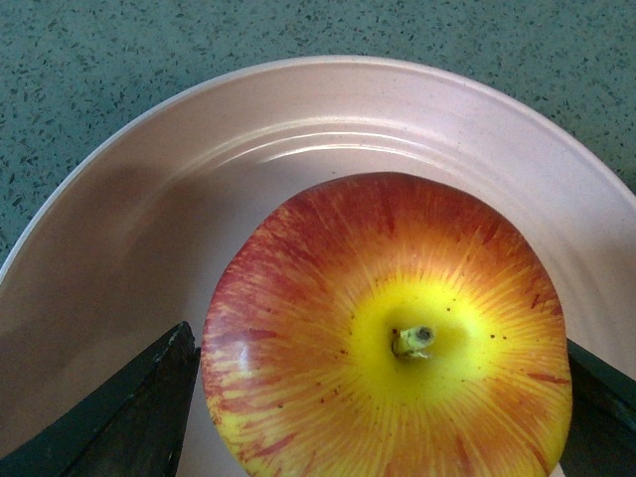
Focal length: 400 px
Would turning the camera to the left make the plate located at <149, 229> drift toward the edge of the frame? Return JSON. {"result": "no"}
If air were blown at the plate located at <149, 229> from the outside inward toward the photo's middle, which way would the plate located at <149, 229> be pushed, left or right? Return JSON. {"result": "right"}
